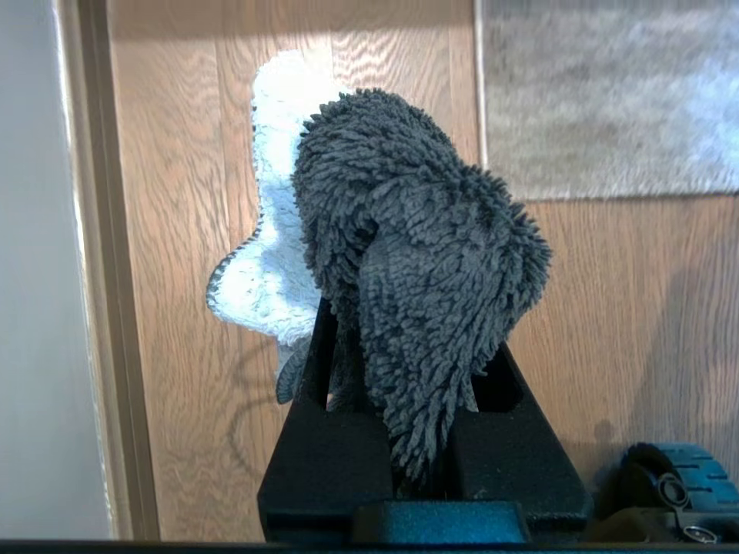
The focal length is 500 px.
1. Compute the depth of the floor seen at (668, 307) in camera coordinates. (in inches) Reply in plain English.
Looking through the camera, the floor seen at (668, 307) is about 23.0 inches away.
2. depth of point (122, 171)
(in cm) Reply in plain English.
In camera coordinates, point (122, 171) has a depth of 55.1 centimetres.
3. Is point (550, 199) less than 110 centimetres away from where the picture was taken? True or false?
True.
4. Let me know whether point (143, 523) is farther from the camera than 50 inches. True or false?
False.
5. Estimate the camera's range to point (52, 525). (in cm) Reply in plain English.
From the viewpoint of this photo, point (52, 525) is 42.9 centimetres away.
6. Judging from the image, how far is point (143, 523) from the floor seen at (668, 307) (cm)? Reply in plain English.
A straight line from point (143, 523) to the floor seen at (668, 307) would be 65.1 centimetres long.
